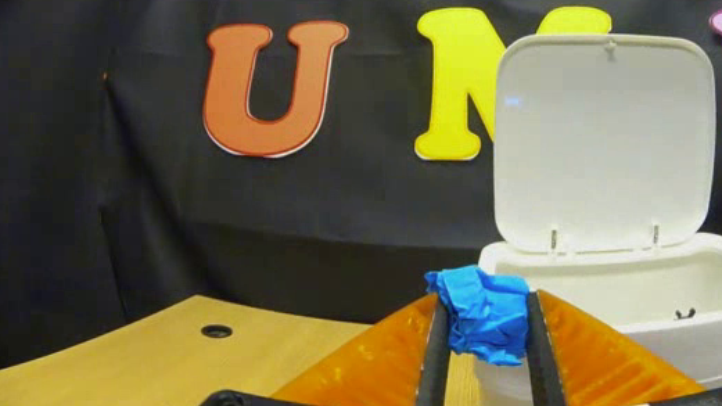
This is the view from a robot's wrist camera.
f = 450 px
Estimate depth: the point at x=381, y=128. 73.1 centimetres
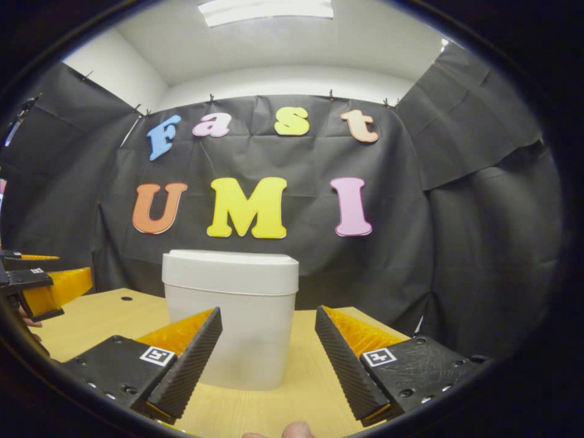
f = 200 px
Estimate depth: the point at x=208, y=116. 94.6 centimetres
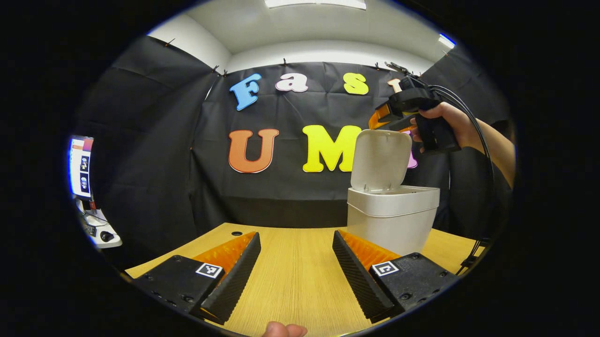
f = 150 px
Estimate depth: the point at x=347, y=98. 81.0 centimetres
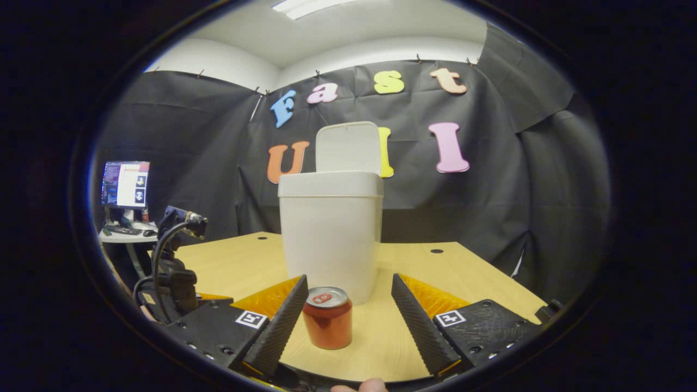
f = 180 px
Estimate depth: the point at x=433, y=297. 9.6 centimetres
